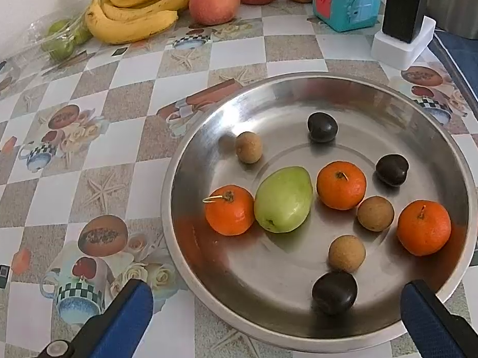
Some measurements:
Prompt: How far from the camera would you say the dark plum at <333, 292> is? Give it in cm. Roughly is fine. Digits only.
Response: 19

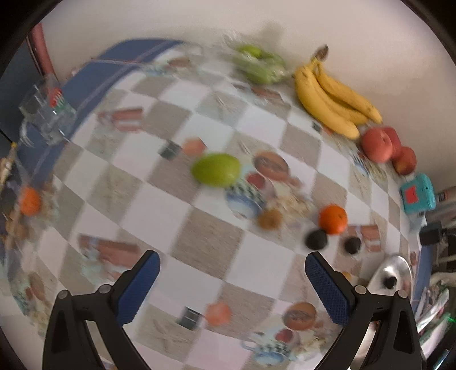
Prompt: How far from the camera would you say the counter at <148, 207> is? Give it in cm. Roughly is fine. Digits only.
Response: 19

